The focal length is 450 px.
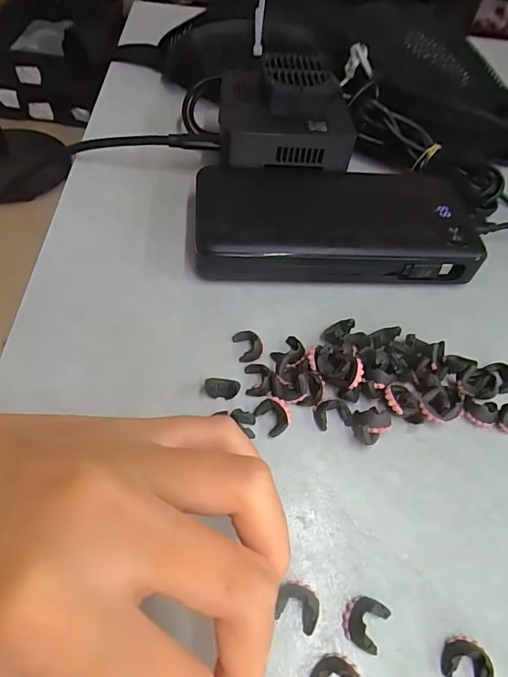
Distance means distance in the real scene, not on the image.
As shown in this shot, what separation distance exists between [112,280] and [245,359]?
0.275 feet

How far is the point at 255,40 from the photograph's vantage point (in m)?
0.317

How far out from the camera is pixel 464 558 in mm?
174

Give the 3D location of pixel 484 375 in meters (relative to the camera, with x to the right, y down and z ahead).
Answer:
(0.110, 0.018, 0.215)

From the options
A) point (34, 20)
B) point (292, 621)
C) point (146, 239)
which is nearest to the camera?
point (292, 621)

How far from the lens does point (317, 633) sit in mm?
155

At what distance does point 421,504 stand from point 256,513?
0.101 meters

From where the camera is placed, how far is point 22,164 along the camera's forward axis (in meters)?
1.463

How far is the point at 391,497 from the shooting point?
18.5 cm

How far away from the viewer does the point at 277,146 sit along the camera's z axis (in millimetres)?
256

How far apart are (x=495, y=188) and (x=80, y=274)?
24.9cm

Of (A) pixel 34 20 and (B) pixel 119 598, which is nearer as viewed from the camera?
(B) pixel 119 598

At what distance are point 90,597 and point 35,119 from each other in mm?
1942

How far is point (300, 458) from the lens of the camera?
19.0 centimetres

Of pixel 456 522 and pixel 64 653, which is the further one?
pixel 456 522

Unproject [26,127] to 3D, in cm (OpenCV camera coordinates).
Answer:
(-84.7, -78.8, 167.4)

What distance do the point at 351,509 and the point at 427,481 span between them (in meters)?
0.036

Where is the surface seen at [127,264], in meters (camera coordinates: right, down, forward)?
(-0.069, -0.040, 0.245)

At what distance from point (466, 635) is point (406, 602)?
0.071 feet

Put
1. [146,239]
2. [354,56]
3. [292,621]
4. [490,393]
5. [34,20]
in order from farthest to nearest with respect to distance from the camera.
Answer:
1. [34,20]
2. [354,56]
3. [146,239]
4. [490,393]
5. [292,621]

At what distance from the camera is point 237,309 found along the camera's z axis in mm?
234

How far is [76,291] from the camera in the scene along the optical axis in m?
0.227

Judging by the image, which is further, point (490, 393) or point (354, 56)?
point (354, 56)
